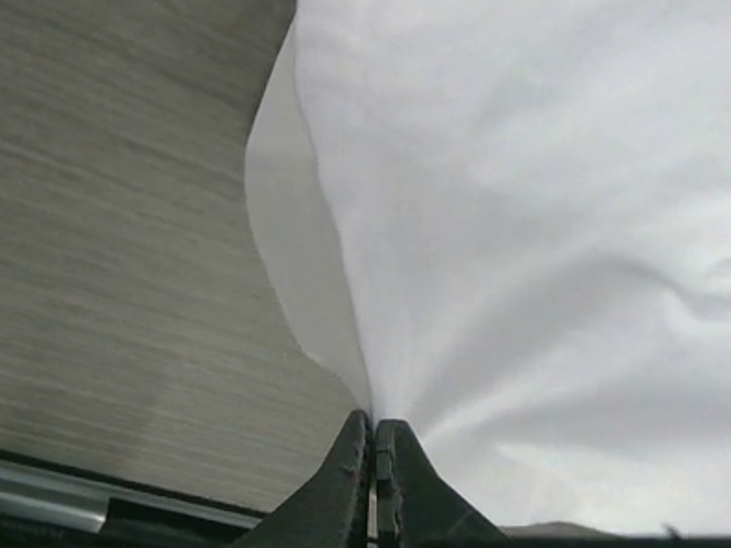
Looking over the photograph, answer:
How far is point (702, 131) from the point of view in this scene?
0.896 feet

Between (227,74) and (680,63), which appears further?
(680,63)

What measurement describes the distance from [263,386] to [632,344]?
0.515ft

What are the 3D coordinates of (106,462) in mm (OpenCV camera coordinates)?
(-105, 76, 292)

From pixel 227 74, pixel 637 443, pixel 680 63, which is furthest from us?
pixel 637 443

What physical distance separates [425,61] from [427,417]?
138 millimetres

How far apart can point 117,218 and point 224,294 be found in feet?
0.15

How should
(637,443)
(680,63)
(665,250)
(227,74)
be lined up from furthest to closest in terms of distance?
(637,443)
(665,250)
(680,63)
(227,74)

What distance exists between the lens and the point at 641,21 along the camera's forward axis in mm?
253

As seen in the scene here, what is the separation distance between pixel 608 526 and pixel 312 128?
0.790 ft

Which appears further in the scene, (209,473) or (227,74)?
(209,473)

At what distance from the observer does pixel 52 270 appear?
0.838ft

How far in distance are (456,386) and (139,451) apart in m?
0.13

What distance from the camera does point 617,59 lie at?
0.843 feet

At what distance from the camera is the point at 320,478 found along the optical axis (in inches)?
4.00

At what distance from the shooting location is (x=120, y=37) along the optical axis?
0.23 metres

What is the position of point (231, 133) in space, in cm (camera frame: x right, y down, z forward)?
(-4.4, -4.6, 24.7)

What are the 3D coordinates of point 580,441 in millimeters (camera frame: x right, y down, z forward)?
(98, 77, 322)

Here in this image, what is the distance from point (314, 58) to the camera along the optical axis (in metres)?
0.24

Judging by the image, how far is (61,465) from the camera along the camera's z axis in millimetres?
292

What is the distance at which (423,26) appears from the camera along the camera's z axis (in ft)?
0.79

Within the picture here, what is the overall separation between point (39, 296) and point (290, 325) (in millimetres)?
89
